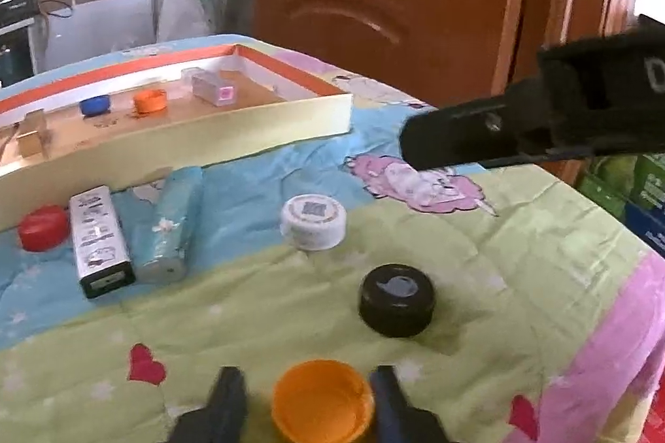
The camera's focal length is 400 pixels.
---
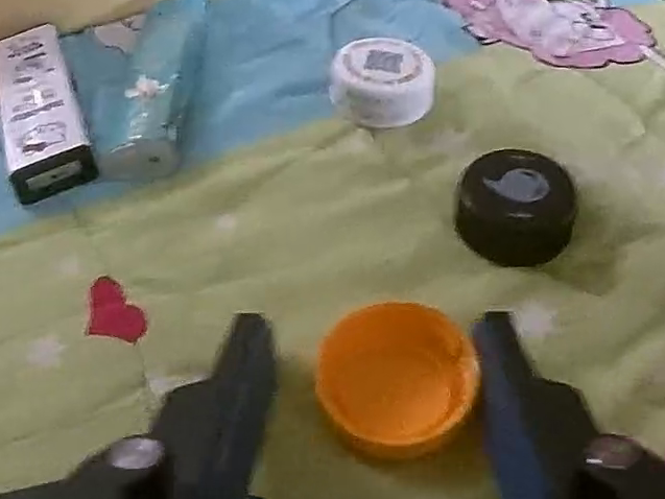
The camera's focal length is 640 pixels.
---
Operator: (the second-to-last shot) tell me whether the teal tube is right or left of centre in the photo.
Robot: Left
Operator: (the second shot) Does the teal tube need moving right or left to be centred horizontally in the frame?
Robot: Right
